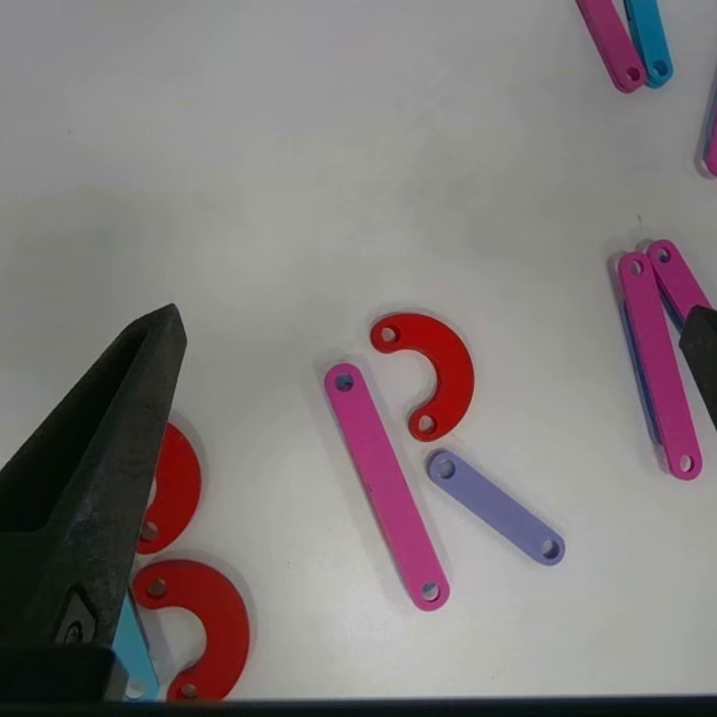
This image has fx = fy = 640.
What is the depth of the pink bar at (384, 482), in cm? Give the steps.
Real span ≈ 13.0 cm
Endpoints: (336, 366), (436, 608)
Span in pixels = √((436 − 336)² + (608 − 366)²) = 262 px
Depth = focal length × real span ÷ span in pixels = 640 × 13.0 ÷ 262 = 31.8 cm
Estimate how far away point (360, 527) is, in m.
0.325
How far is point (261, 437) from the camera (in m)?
0.322
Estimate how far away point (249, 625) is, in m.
0.309
